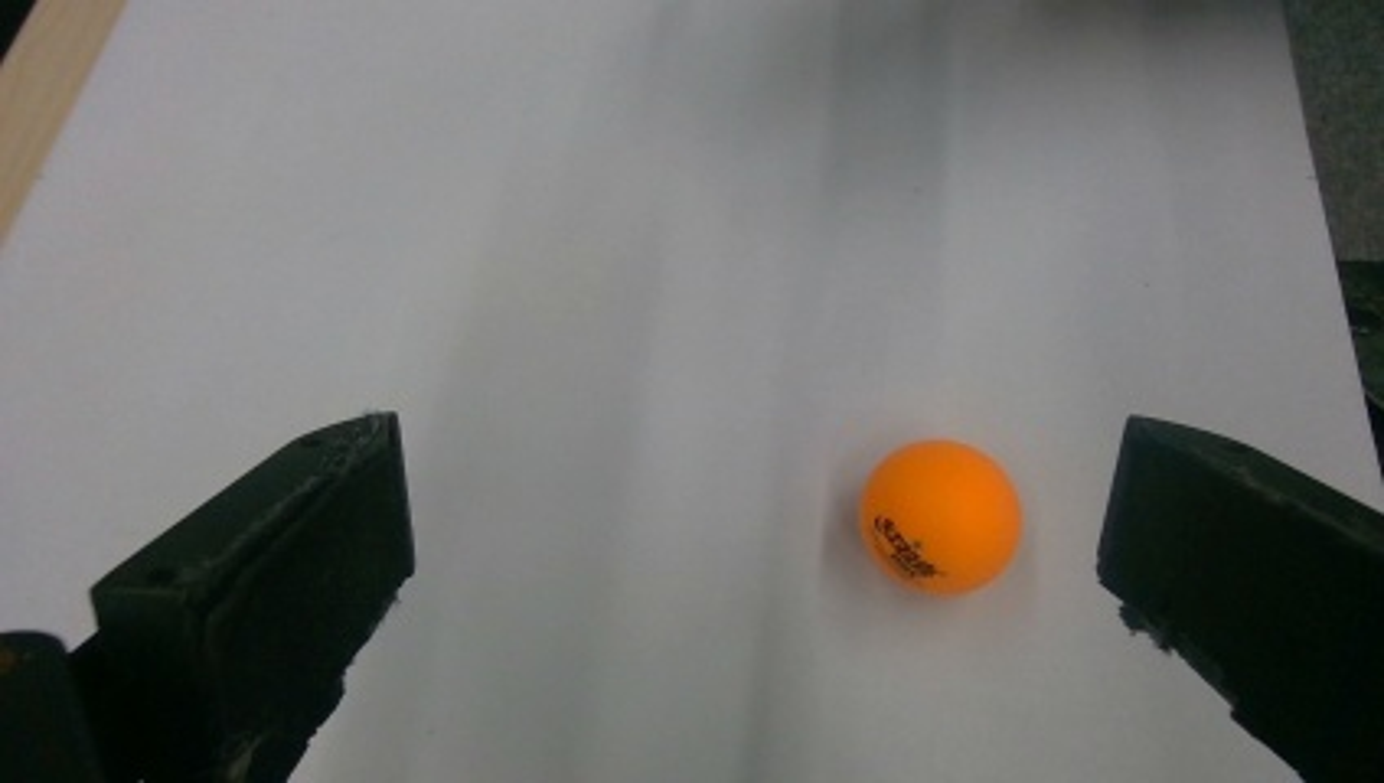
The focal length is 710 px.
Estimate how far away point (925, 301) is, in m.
0.230
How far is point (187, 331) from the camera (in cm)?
27.4
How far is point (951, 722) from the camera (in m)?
0.189
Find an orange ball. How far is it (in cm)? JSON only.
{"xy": [941, 517], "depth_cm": 17.1}
